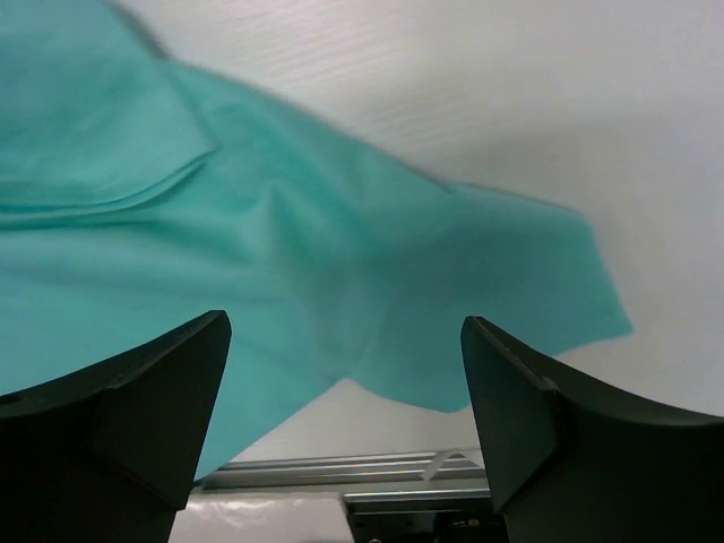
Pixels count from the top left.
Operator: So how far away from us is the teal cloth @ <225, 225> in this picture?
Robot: Roughly 25.3 cm
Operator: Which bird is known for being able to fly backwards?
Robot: The hummingbird.
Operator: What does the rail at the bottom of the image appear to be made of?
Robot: Shiny metal, possibly aluminium.
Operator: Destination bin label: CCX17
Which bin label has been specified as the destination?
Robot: The specified destination bin label is CCX17.
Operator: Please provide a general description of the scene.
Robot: A piece of teal fabric lies loosely folded and wrinkled on a pale surface. Two dark gripper fingers enter from the lower left and lower right, and a metallic rail runs along the bottom between them.
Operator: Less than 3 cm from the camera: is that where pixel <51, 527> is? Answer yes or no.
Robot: No
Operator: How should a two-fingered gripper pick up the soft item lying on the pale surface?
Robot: Pinch a raised fold gently.
